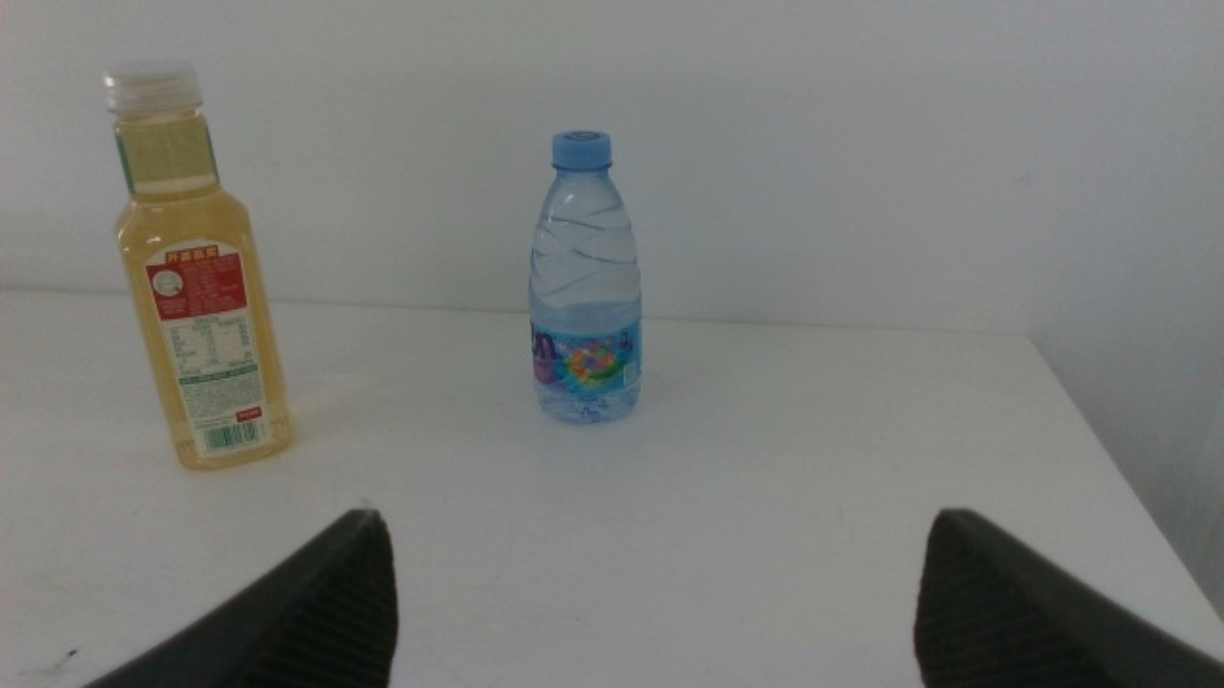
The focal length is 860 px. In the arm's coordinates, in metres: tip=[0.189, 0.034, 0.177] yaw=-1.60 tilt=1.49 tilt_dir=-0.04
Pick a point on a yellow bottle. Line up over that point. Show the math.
Yellow bottle: at (197, 287)
Where the gripper would land: below the image
Offset right in the image ≈ -0.205 m
Offset up in the image ≈ 0.299 m
Image right, in the arm's axes = (cos(yaw), sin(yaw)) = (cos(-1.60), sin(-1.60)) = (-0.029, -1.000)
Image up, in the arm's axes = (-sin(yaw), cos(yaw)) = (1.000, -0.029)
Move = offset right * image right + offset up * image up = -0.205 * (-0.029, -1.000) + 0.299 * (1.000, -0.029) = (0.305, 0.196) m
Target = tip + move = (0.189, 0.034) + (0.305, 0.196) = (0.494, 0.230) m
Distance to move = sqrt(0.305^2 + 0.196^2) = 0.363 m
Lined up before the move (within 0.02 m)? 0.363 >= 0.02, so no
